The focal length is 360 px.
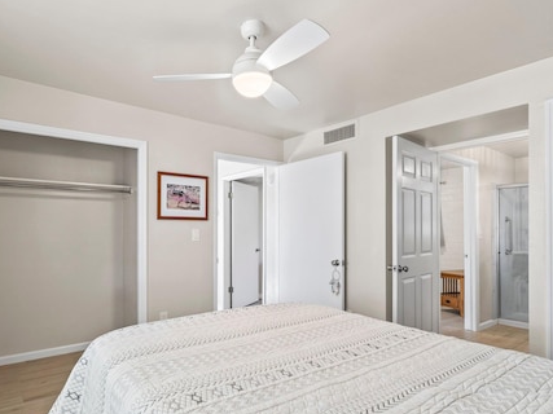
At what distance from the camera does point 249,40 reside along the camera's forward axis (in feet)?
6.83

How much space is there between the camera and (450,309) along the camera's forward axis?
564 centimetres

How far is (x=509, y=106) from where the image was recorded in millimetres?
2798

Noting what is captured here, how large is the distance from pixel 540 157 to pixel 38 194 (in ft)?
13.6

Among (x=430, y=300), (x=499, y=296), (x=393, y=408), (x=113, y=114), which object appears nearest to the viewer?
(x=393, y=408)

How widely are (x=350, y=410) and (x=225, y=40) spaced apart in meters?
2.03

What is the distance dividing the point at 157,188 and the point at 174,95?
0.88m

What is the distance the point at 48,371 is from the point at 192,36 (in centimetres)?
297

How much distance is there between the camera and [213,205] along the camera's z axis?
371 cm

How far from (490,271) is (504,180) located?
113 cm

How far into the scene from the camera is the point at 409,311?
11.1 ft

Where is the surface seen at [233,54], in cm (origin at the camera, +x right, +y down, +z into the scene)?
(-29, -97, 236)

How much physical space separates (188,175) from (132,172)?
607 millimetres

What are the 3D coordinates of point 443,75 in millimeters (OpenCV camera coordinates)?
(1190, -945, 2849)

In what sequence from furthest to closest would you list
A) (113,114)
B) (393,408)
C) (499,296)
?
(499,296), (113,114), (393,408)

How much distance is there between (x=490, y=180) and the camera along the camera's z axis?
476 centimetres

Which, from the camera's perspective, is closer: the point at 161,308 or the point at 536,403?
the point at 536,403

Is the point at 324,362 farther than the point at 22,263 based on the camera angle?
No

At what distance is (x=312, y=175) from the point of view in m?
3.85

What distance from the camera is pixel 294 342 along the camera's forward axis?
1.68 meters

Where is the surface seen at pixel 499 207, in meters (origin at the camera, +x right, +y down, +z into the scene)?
(2.61, 0.03, 4.63)

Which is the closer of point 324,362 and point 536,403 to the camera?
point 536,403

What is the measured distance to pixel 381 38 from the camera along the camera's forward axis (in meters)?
2.28
